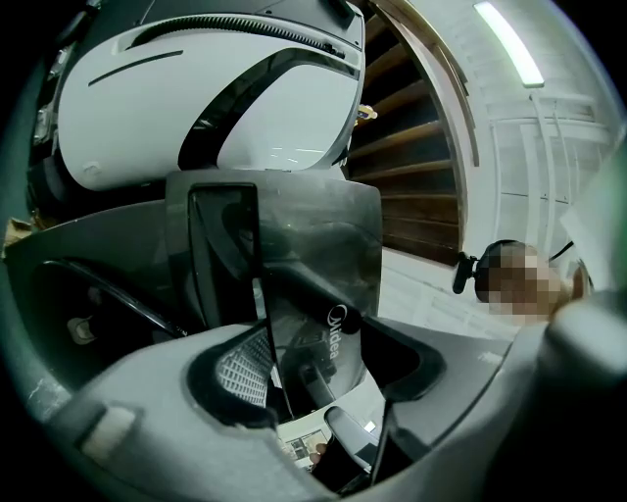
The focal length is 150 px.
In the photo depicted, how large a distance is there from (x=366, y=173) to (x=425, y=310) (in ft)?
5.709

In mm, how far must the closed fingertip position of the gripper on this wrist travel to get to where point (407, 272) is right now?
1846

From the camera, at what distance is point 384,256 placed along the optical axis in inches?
73.55

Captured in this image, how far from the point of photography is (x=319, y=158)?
0.414 metres

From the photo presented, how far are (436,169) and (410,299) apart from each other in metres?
1.649

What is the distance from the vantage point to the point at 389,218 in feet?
5.274

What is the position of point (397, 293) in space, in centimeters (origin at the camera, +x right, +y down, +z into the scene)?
(121.8, 68.7, 198.7)

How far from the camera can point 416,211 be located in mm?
1279

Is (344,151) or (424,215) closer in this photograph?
(344,151)

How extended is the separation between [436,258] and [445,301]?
54.1 centimetres

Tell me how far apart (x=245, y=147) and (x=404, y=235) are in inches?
70.03

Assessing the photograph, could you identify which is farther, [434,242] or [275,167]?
[434,242]

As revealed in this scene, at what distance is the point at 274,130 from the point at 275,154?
77mm

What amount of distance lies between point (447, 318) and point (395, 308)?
788 millimetres

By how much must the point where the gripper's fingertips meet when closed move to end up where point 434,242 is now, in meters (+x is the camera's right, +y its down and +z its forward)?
(1.199, -0.102, 1.155)

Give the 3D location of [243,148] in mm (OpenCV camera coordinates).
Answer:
(-175, -241, 302)

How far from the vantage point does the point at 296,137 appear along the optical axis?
332mm

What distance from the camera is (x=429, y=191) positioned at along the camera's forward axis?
39.82 inches

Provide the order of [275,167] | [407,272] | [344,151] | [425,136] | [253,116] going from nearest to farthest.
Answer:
[253,116] < [275,167] < [344,151] < [425,136] < [407,272]

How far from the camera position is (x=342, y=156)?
1.813 ft

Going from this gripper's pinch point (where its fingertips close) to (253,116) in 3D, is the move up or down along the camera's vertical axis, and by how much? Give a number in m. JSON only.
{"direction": "up", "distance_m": 0.339}

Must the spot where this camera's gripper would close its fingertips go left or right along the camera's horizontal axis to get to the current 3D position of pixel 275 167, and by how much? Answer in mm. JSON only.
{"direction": "left", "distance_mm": 139}

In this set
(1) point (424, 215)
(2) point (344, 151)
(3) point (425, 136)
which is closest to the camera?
(2) point (344, 151)

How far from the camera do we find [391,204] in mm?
1549

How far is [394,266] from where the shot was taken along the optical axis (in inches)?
68.79

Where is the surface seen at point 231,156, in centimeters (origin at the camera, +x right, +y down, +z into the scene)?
(-21.3, -23.3, 31.5)

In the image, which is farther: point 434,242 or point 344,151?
point 434,242
